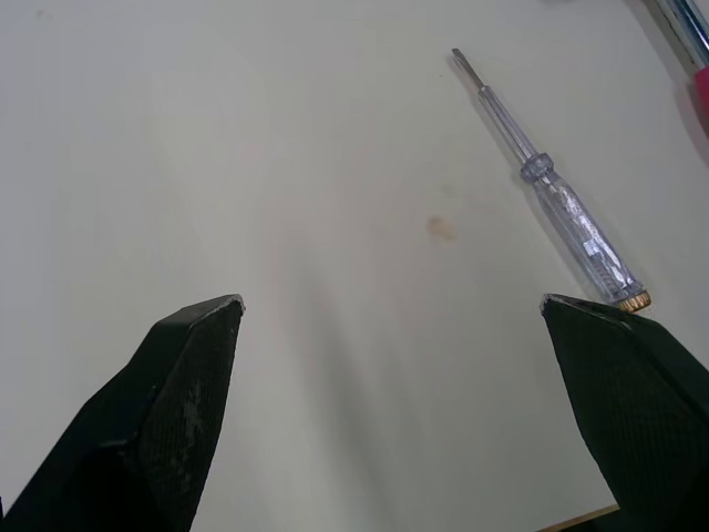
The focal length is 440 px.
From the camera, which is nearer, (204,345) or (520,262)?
(204,345)

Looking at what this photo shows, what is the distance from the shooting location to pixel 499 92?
0.624 ft

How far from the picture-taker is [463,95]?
192mm

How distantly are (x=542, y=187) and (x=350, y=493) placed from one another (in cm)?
14.3

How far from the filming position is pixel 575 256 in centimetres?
17.2

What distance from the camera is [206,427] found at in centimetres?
7.7

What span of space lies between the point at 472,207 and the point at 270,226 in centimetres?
8.7

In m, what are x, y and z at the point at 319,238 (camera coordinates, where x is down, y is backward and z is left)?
(-0.011, -0.188, 0.016)

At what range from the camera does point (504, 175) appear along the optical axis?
18.2 cm

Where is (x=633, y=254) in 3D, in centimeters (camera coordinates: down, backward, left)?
(-0.4, -17.1, -10.9)

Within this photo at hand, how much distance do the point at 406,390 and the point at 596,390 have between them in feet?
0.32

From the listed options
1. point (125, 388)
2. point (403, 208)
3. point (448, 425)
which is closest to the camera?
point (125, 388)

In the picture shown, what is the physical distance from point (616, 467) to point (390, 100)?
0.545 feet

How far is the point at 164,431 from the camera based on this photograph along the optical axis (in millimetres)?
62

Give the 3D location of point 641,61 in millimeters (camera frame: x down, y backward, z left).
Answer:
(-87, -184, -122)

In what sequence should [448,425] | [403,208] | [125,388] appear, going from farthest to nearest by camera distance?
1. [403,208]
2. [448,425]
3. [125,388]

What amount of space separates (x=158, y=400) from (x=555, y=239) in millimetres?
160

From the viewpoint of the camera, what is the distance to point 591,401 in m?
0.08

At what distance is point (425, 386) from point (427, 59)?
5.64 inches

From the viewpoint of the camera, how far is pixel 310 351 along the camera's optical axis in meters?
0.18

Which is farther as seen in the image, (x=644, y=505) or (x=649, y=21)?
(x=649, y=21)

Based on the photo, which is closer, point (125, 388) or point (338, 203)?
point (125, 388)

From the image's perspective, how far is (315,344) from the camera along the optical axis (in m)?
0.18
